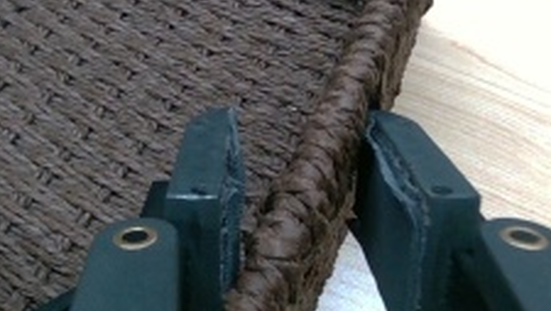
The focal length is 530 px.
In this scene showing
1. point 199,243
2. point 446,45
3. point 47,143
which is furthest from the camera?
point 446,45

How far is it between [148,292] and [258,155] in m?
0.144

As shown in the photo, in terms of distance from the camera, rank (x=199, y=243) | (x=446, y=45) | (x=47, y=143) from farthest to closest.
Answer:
(x=446, y=45) > (x=47, y=143) > (x=199, y=243)

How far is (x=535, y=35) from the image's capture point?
0.855ft

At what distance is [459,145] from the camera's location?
22.8 cm

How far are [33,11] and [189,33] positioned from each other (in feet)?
0.249

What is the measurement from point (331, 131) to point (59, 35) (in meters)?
0.182

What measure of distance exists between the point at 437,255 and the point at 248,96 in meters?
0.150

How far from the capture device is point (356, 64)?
4.06 inches

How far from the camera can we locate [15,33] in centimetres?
23.2

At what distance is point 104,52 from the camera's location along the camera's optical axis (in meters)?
0.227

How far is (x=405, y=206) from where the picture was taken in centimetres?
7.9

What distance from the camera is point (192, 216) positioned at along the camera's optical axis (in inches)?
2.94

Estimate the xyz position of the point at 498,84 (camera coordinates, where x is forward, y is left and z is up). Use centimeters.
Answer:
(24.5, -10.2, 3.3)

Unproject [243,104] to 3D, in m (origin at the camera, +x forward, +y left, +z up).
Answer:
(0.217, 0.013, 0.021)

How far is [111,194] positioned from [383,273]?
0.131m

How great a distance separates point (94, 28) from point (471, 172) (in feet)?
0.572

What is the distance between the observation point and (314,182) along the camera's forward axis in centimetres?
8.6

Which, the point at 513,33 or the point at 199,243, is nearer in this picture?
the point at 199,243

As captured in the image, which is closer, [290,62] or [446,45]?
[290,62]

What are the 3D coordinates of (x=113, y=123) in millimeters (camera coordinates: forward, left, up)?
(209, 64, 13)

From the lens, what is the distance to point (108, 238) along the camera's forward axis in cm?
7.0
